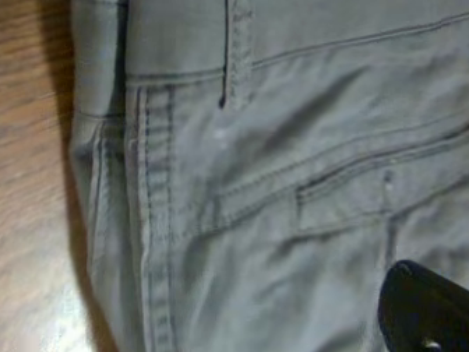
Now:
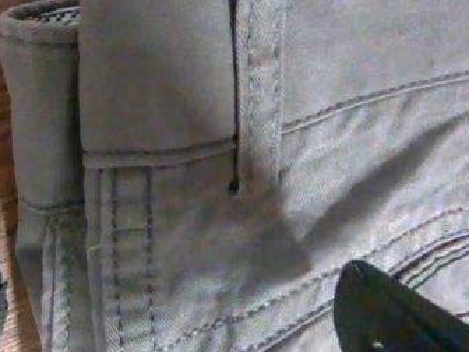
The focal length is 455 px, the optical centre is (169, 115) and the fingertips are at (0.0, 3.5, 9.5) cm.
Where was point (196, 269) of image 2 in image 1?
[196, 158]
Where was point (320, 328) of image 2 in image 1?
[273, 207]
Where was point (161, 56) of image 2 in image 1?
[183, 12]
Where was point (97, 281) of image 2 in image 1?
[133, 164]
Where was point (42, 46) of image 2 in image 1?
[105, 4]
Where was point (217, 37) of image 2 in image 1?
[216, 1]
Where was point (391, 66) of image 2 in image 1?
[319, 29]
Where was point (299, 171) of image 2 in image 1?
[261, 96]
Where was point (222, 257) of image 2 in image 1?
[213, 152]
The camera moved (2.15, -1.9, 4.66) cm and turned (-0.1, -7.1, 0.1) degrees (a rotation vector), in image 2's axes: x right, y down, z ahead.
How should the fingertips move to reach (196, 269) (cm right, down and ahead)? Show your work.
In image 1: (196, 158)
Lens distortion: small
Without the rotation = (196, 158) rotated by (0.1, 7.1, -0.1) degrees = (253, 158)
Shift in y = 158 − 269 = -111 px
Pixels from centre = 158 − 115 = 43 px
Depth = (focal length × move down − pixels from centre × move ahead) / shift = (455 × (-1.9) − 43 × 4.66) / (-111) = (-864.5 − 200.38) / (-111) = -1064.88 / (-111) = 9.6 cm
Right of the camera = (x − centre x) × depth / focal length = (196 − 169) × 9.6 / 455 = 0.6 cm
Down from the camera = (y − centre y) × depth / focal length = (269 − 115) × 9.6 / 455 = 3.2 cm
Offset = (right, down, depth) − fingertips = (0.6, 3.2, 9.6) − (0.0, 3.5, 9.5) = (0.6, -0.3, 0.1) cm
Between the fingers? yes
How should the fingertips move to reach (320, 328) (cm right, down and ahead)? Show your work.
In image 1: (273, 207)
Lens distortion: small
Without the rotation = (273, 207) rotated by (0.1, 7.1, -0.1) degrees = (335, 209)
Shift in y = 209 − 328 = -119 px
Pixels from centre = 209 − 115 = 94 px
Depth = (focal length × move down − pixels from centre × move ahead) / shift = (455 × (-1.9) − 94 × 4.66) / (-119) = (-864.5 − 438.04) / (-119) = -1302.54 / (-119) = 10.9 cm
Right of the camera = (x − centre x) × depth / focal length = (320 − 169) × 10.9 / 455 = 3.6 cm
Down from the camera = (y − centre y) × depth / focal length = (328 − 115) × 10.9 / 455 = 5.1 cm
Offset = (right, down, depth) − fingertips = (3.6, 5.1, 10.9) − (0.0, 3.5, 9.5) = (3.6, 1.6, 1.4) cm
Between the fingers? no
